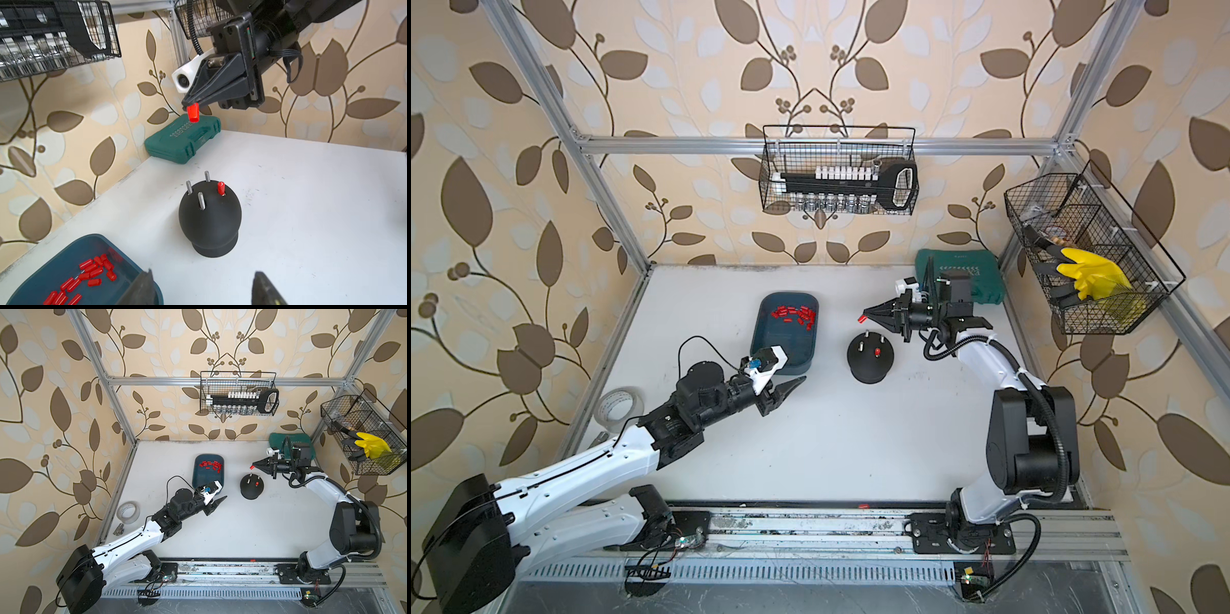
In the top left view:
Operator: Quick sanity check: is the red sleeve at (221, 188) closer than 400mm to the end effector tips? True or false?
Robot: true
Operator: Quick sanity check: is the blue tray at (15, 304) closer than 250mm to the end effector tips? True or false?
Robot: false
